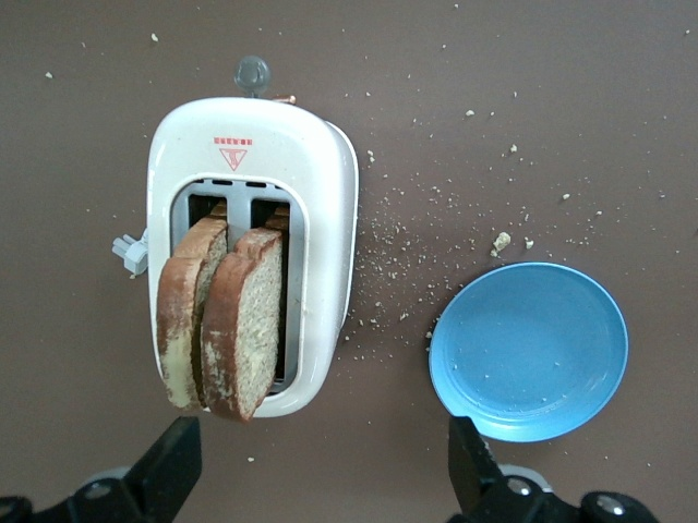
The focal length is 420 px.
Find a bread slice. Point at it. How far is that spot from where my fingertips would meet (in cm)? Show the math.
Where the fingertips would meet: at (325, 425), depth ~ 16.4 cm
Bread slice: at (241, 315), depth ~ 22.2 cm
Forward = object depth - fingertip depth = 22.2 - 16.4 = 5.8 cm
Right of the fingertips ~ -4.8 cm
Down from the fingertips ~ -3.6 cm
Distance = sqrt(forward**2 + right**2 + down**2) = sqrt(5.8**2 + (-4.8)**2 + (-3.6)**2) = 8.3 cm
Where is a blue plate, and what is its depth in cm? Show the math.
Location: (529, 353)
Opposite edges: (430, 352), (627, 352)
Size in the image = 627 - 430 = 197 px
Physical size ~ 19.6 cm
Depth = focal length * physical size / size in the image = 420 * 19.6 / 197 = 41.8 cm
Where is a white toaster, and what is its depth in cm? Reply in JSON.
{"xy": [255, 153], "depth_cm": 25.8}
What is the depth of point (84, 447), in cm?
51.0
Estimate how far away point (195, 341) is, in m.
0.225
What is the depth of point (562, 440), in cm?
47.5
